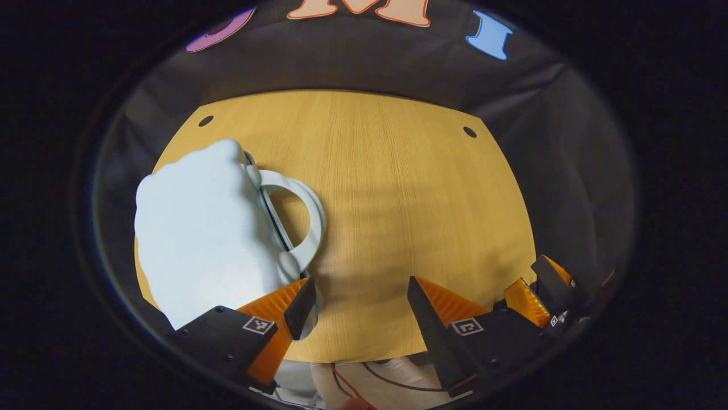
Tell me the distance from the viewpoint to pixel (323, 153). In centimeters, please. Its depth is about 34.1 cm.
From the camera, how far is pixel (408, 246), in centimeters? Pixel (408, 246) sits about 29.6 cm away.
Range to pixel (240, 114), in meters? 0.357 m, roughly.
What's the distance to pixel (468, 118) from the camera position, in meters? About 0.502 m from the camera.
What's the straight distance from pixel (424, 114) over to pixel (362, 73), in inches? About 9.0 in apart.
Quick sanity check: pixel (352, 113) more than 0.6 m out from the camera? no
